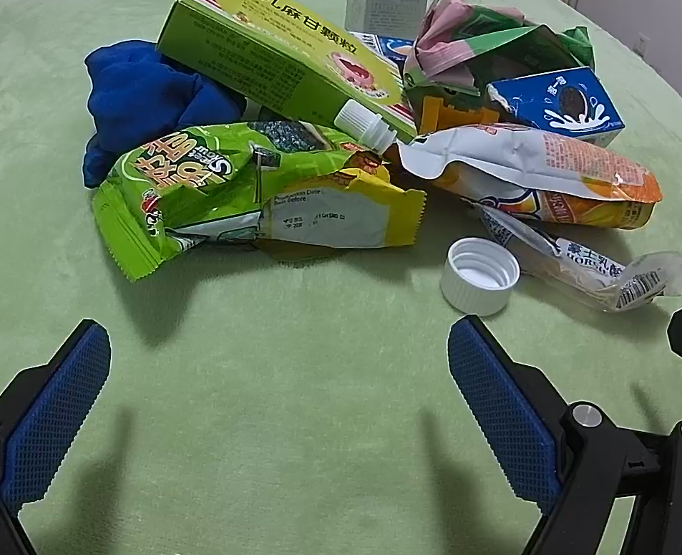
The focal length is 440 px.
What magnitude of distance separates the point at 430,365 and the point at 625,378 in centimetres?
9.3

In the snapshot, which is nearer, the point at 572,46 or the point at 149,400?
the point at 149,400

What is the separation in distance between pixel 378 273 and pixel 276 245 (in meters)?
0.04

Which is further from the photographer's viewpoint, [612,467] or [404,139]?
[404,139]

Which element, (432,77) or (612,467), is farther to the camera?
(432,77)

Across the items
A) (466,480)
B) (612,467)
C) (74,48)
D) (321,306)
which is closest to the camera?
(612,467)

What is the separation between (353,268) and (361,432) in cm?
7.1

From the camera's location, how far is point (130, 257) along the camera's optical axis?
13.8 centimetres

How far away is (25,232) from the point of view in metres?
0.17

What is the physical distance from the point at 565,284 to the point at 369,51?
18.0 cm

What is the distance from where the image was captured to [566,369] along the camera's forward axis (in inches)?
6.37

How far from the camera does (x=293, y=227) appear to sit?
17.2 centimetres

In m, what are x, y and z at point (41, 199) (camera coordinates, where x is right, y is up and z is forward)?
(-0.156, 0.036, 0.189)

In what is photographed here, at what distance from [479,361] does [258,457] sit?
0.07 meters

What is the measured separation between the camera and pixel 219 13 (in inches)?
6.45

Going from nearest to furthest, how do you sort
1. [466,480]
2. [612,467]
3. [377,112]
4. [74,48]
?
[612,467]
[466,480]
[377,112]
[74,48]

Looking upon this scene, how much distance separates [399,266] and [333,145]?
0.06 m

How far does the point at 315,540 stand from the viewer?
0.379ft

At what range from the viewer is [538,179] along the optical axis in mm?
174

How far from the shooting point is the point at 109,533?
104 mm

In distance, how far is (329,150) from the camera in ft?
0.56

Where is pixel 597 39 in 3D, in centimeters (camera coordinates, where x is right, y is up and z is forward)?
(40.1, 32.8, 50.8)

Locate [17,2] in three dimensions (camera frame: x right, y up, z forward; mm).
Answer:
(-494, 411, 441)
